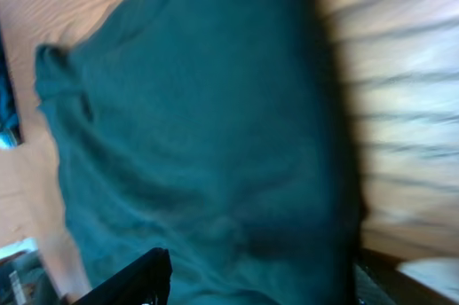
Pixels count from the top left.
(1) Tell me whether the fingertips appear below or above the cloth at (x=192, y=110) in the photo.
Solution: below
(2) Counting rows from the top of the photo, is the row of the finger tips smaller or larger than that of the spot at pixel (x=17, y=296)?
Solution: smaller
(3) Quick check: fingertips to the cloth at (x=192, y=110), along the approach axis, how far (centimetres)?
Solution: 5
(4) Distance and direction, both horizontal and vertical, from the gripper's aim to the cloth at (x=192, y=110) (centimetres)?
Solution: 3 to the left; 4 up
